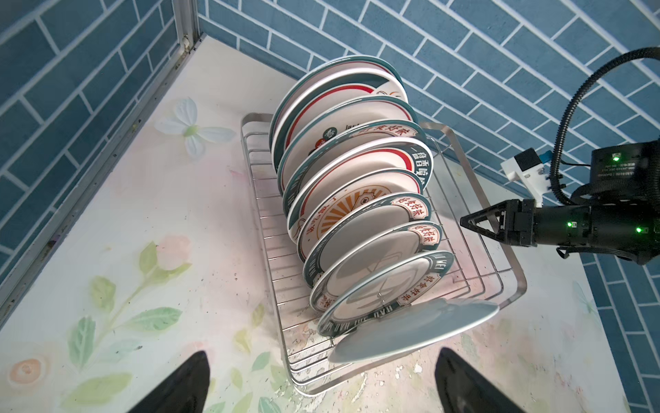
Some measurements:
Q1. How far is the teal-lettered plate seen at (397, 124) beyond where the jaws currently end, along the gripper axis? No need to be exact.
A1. Approximately 21 cm.

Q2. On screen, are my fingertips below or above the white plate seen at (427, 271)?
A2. Below.

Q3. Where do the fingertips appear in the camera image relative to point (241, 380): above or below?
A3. Above.

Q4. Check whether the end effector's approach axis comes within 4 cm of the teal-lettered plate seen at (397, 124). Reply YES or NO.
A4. NO.

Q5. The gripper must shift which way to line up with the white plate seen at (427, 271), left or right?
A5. Right.

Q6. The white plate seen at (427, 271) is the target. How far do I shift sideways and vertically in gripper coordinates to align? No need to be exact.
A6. Right 13 cm, then down 8 cm.

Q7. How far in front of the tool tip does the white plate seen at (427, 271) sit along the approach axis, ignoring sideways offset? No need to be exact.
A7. Approximately 15 cm.

